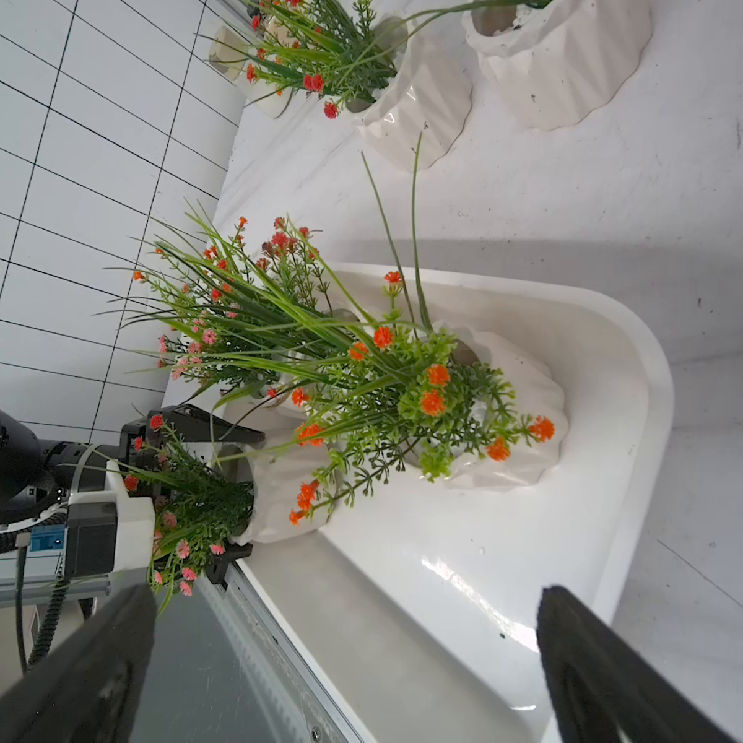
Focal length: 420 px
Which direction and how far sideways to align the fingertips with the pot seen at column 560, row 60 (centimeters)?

13 cm right.

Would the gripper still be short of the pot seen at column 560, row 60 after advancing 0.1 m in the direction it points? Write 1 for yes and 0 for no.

1

